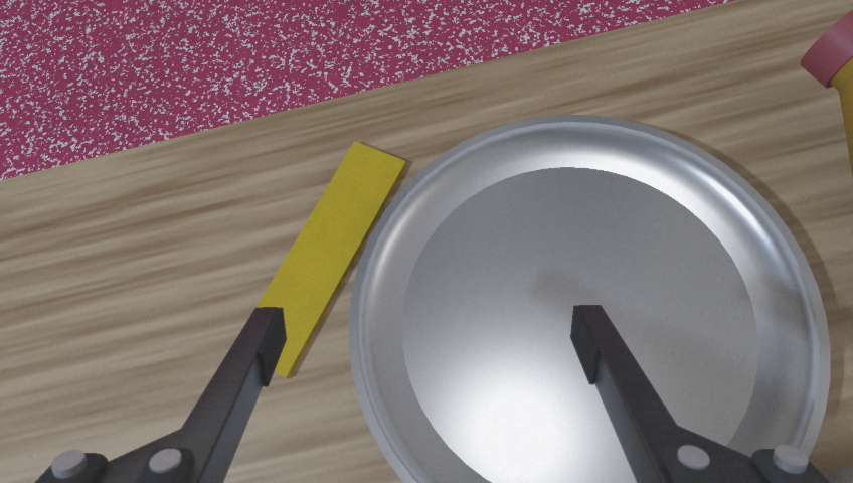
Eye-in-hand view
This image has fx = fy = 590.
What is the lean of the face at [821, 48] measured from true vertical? around 22 deg
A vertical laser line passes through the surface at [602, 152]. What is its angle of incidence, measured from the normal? around 22 deg
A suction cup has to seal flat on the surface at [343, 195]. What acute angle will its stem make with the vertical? around 0 deg
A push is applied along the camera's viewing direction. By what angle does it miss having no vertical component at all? around 68 deg
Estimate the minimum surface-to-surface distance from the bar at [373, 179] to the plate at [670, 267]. around 10 millimetres
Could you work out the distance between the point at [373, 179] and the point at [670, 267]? around 128 millimetres
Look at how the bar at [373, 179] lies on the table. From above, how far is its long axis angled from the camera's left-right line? around 63 deg
